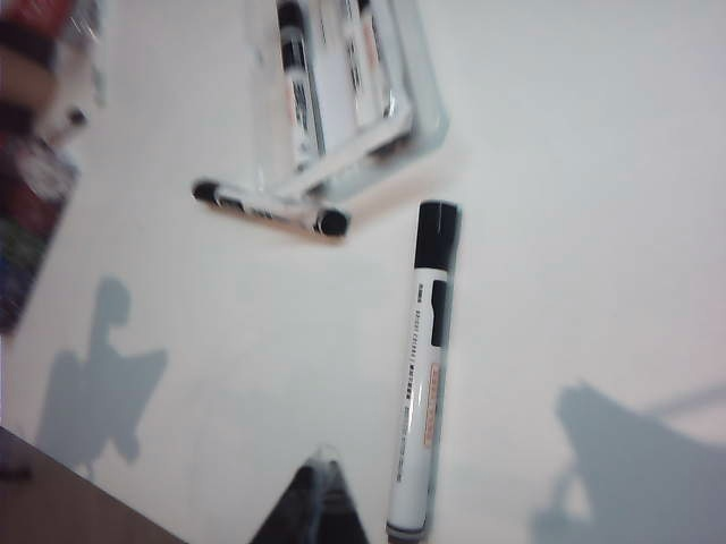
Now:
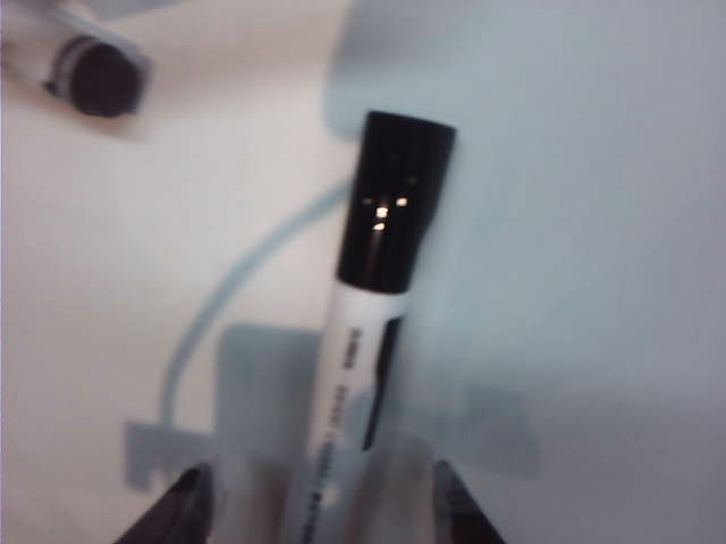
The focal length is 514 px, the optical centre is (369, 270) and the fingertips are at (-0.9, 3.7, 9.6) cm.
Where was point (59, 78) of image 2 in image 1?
[318, 223]
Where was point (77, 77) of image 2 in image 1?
[323, 222]
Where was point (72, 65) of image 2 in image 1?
[322, 218]
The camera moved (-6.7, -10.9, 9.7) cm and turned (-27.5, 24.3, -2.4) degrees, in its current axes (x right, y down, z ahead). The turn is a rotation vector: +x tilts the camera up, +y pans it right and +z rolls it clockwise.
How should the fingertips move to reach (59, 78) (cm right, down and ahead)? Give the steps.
In image 1: (318, 223)
Lens distortion: small
With the camera's turn undone = (318, 223) rotated by (27.5, -24.3, 2.4) degrees = (39, -109)
Disparity in y = -109 - 78 = -187 px
Pixels from centre = -109 - 270 = -379 px
Depth = (focal length * move down - pixels from centre * move ahead) / disparity = (514 * (-10.9) - (-379) * 9.7) / (-187) = (-5602.6 - (-3676.3)) / (-187) = -1926.3 / (-187) = 10.3 cm
Right of the camera = (x - centre x) * depth / focal length = (59 - 369) * 10.3 / 514 = -6.2 cm
Down from the camera = (y - centre y) * depth / focal length = (78 - 270) * 10.3 / 514 = -3.8 cm
From the fingertips = (right, down, depth) - fingertips = (-6.2, -3.8, 10.3) - (-0.9, 3.7, 9.6) = (-5.3, -7.5, 0.7) cm
Between the fingers? no
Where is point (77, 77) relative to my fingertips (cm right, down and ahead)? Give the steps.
In image 1: (323, 222)
Lens distortion: small
With the camera's turn undone = (323, 222) rotated by (27.5, -24.3, 2.4) degrees = (46, -109)
Disparity in y = -109 - 77 = -186 px
Pixels from centre = -109 - 270 = -379 px
Depth = (focal length * move down - pixels from centre * move ahead) / disparity = (514 * (-10.9) - (-379) * 9.7) / (-186) = (-5602.6 - (-3676.3)) / (-186) = -1926.3 / (-186) = 10.4 cm
Right of the camera = (x - centre x) * depth / focal length = (77 - 369) * 10.4 / 514 = -5.9 cm
Down from the camera = (y - centre y) * depth / focal length = (77 - 270) * 10.4 / 514 = -3.9 cm
From the fingertips = (right, down, depth) - fingertips = (-5.9, -3.9, 10.4) - (-0.9, 3.7, 9.6) = (-5.0, -7.6, 0.8) cm
Between the fingers? no
